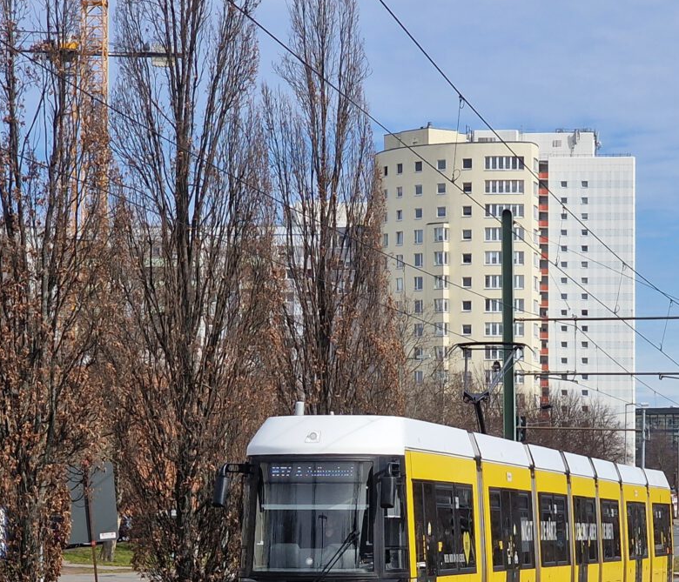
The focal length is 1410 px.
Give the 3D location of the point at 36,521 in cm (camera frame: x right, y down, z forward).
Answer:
(-435, 331, 2024)

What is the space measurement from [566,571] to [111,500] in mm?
13059

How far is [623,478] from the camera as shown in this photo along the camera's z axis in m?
30.5

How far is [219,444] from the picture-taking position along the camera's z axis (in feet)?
75.6

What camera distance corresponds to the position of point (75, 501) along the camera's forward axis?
21.6 meters

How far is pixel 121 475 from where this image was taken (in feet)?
75.3

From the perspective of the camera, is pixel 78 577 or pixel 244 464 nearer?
pixel 244 464

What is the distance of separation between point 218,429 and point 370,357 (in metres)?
5.92

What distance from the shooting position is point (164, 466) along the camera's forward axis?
2272cm

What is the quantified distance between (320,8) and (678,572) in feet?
90.1

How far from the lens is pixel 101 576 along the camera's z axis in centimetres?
5335

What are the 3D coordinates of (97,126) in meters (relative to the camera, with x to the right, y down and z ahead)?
(-3.65, -2.47, 21.37)

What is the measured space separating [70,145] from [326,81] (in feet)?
26.8

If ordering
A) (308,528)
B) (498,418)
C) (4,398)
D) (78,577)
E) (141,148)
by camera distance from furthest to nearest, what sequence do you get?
(498,418), (78,577), (141,148), (4,398), (308,528)

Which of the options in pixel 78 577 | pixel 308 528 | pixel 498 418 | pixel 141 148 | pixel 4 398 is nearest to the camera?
pixel 308 528

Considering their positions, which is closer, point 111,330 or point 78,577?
point 111,330

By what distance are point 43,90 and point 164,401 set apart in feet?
17.6

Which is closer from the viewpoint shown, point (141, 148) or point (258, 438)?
point (258, 438)

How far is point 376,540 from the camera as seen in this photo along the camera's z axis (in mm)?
16853

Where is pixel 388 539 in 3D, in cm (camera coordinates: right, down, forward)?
(59, 299, 1693)

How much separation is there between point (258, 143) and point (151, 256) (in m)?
3.39

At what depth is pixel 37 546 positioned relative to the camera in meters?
20.2

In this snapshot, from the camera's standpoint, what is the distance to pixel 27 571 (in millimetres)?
20237
